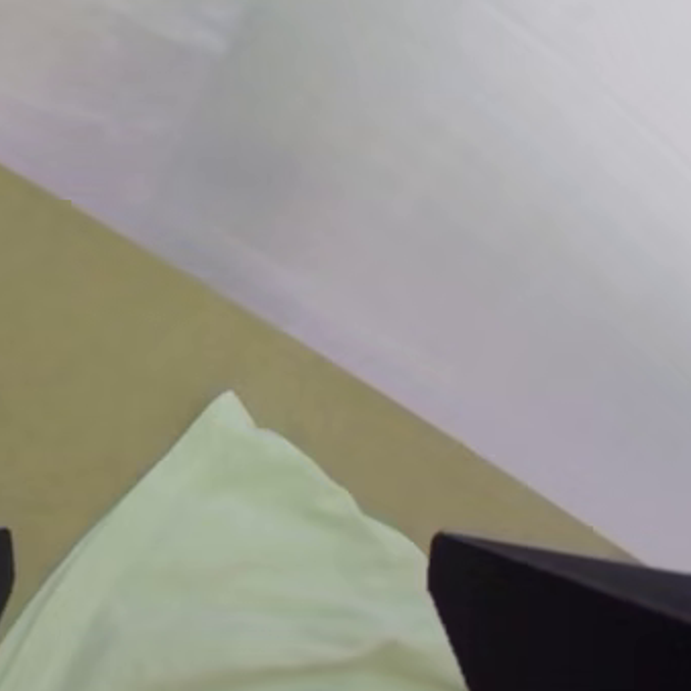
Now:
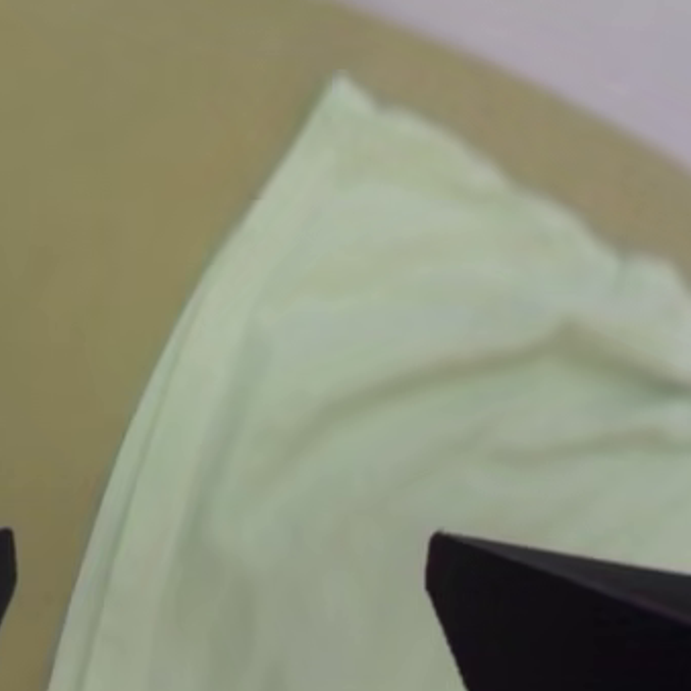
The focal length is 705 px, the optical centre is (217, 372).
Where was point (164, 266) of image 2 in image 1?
[36, 538]
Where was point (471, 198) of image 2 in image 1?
[323, 518]
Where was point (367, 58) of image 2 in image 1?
[255, 377]
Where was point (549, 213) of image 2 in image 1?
[392, 537]
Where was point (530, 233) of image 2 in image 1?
[371, 555]
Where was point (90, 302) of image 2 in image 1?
out of view
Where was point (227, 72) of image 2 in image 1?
[130, 362]
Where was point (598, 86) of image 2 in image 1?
[469, 407]
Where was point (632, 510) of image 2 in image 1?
out of view
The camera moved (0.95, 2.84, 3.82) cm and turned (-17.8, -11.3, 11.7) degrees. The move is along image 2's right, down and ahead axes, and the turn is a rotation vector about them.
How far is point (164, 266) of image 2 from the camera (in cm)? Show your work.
In image 1: (36, 538)
Lens distortion: too large to triangulate
Depth by eye ~ 28.1 cm
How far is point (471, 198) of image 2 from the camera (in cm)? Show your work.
In image 1: (323, 518)
Lens distortion: too large to triangulate
Depth by eye ~ 31.9 cm
